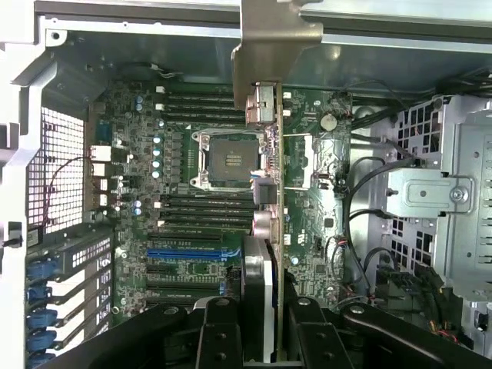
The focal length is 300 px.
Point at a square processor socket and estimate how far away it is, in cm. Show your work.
Location: (233, 157)
Endpoints: (209, 159), (258, 161)
Size in the image = sqrt((258 - 209)^2 + (161 - 159)^2) = 49 px
Real size ≈ 6.0 cm
Depth = focal length * real size / size in the image = 300 * 6.0 / 49 = 36.7 cm
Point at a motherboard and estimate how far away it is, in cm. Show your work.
Location: (178, 161)
Endpoints: (93, 202), (340, 202)
Size in the image = 340 - 93 = 247 px
Real size ≈ 29.5 cm
Depth = focal length * real size / size in the image = 300 * 29.5 / 247 = 35.8 cm
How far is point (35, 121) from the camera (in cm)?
23.0
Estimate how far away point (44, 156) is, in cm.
25.2
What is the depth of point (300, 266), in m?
0.37
